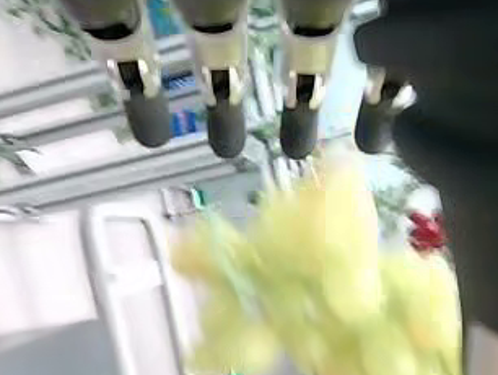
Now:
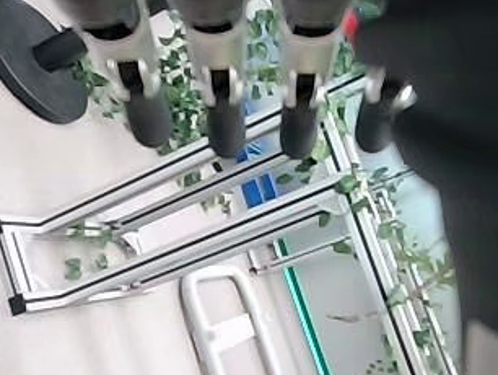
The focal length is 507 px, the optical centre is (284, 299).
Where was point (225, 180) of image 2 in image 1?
hidden
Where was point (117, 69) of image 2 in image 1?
on the gripper
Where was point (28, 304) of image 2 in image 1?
out of view
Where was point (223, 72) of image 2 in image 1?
on the gripper
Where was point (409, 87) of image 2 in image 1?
on the gripper
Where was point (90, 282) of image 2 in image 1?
out of view
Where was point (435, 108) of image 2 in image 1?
on the gripper
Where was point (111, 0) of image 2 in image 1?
on the gripper
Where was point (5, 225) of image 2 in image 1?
out of view
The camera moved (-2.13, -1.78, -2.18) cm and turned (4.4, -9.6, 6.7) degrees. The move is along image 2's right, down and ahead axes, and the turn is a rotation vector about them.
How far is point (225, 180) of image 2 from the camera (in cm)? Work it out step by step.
In image 1: hidden, so can't triangulate
Depth by eye ≈ 110.8 cm
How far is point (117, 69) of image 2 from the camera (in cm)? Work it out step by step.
In image 1: it moves with the camera, so can't triangulate
Depth by eye ≈ 14.1 cm
